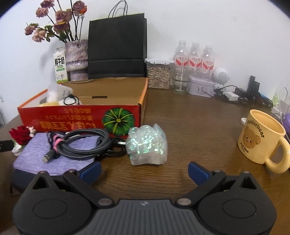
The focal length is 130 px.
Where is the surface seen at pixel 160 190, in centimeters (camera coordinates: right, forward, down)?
(2.0, 16.7, 8.0)

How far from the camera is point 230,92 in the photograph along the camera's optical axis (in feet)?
1.726

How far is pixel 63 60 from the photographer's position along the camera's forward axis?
0.522m

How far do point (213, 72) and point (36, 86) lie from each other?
115.2cm

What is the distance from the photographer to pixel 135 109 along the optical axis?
0.719 feet

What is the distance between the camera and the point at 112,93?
43.6 cm

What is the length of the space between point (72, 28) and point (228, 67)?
31.52 inches

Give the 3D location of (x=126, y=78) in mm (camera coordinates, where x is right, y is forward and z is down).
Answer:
(-62, 405, -167)

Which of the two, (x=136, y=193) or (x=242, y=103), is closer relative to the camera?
(x=136, y=193)

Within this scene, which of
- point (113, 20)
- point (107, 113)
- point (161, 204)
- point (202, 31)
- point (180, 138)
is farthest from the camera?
point (202, 31)

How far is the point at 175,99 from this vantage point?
452 millimetres

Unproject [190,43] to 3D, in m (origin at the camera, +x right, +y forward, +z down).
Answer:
(0.208, 0.505, -0.404)

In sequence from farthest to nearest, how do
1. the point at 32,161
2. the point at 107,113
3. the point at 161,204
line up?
the point at 107,113 > the point at 32,161 > the point at 161,204

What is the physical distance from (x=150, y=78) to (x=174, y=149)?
1.259ft

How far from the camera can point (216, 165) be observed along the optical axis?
20.2 cm

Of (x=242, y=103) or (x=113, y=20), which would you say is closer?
(x=113, y=20)

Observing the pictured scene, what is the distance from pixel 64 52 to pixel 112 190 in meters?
0.684

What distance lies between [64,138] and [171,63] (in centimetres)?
46.5

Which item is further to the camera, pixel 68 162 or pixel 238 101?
pixel 238 101

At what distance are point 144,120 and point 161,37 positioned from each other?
0.453 meters

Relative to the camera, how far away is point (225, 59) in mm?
513

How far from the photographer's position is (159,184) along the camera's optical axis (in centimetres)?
17.5

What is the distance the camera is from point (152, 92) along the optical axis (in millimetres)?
506
